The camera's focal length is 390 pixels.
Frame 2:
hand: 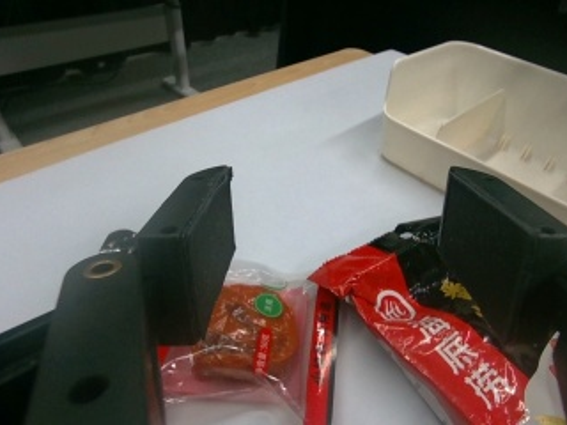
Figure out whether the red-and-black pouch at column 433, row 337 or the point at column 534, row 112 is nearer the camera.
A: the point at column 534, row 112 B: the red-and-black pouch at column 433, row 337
B: the red-and-black pouch at column 433, row 337
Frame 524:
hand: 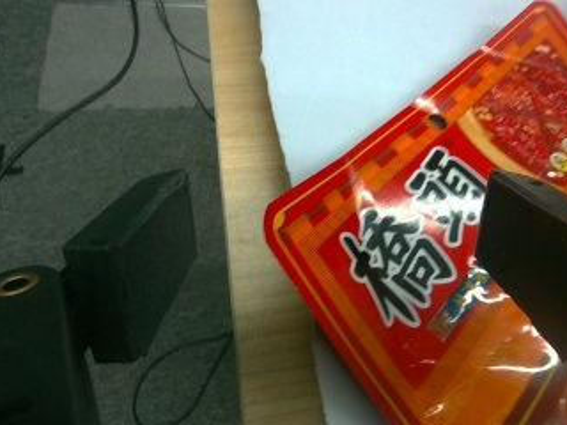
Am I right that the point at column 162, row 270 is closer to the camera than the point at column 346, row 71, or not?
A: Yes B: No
A: Yes
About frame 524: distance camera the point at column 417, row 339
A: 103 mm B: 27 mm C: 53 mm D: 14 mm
A: 103 mm
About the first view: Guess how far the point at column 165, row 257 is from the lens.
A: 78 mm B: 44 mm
A: 78 mm
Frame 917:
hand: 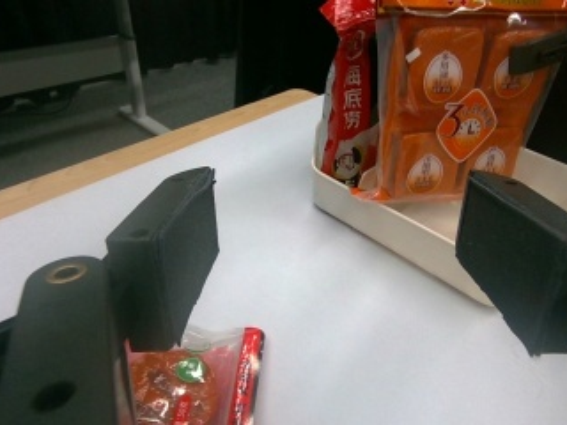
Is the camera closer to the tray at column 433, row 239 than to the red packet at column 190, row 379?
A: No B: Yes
A: No
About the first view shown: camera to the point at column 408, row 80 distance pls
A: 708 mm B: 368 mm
B: 368 mm
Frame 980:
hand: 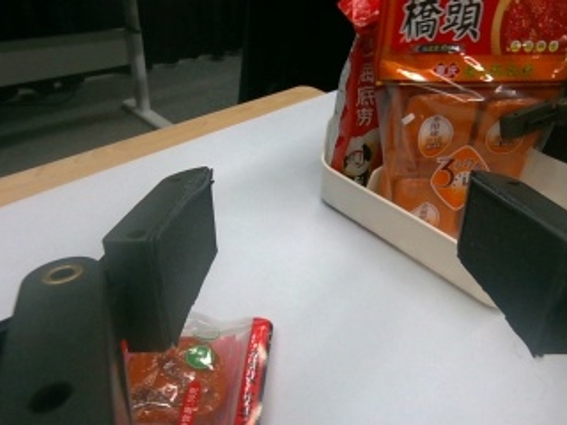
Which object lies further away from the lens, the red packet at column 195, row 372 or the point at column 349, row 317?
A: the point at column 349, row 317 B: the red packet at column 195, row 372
A: the point at column 349, row 317
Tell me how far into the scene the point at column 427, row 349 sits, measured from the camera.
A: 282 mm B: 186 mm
A: 282 mm
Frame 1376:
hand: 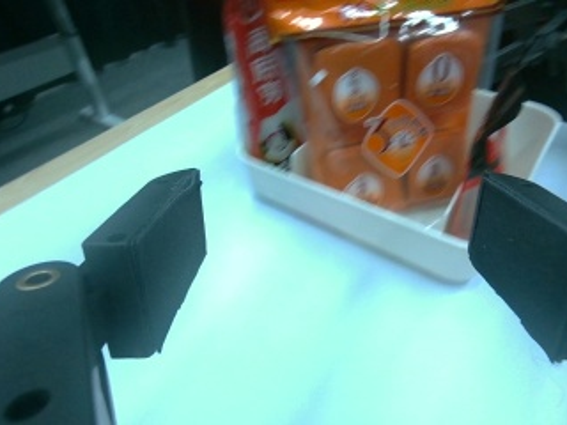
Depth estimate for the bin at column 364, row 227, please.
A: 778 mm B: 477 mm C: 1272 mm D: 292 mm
D: 292 mm
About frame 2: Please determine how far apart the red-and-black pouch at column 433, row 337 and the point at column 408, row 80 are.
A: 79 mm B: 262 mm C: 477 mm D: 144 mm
B: 262 mm
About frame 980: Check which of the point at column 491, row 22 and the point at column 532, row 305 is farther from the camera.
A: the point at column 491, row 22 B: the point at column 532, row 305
A: the point at column 491, row 22
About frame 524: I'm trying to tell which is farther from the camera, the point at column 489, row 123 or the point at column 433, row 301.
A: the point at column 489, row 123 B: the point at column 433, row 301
A: the point at column 489, row 123
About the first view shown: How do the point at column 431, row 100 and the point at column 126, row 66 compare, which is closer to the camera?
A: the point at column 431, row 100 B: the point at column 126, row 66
A: the point at column 431, row 100
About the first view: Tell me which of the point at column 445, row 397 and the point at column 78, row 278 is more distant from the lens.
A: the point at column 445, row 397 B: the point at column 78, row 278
A: the point at column 445, row 397
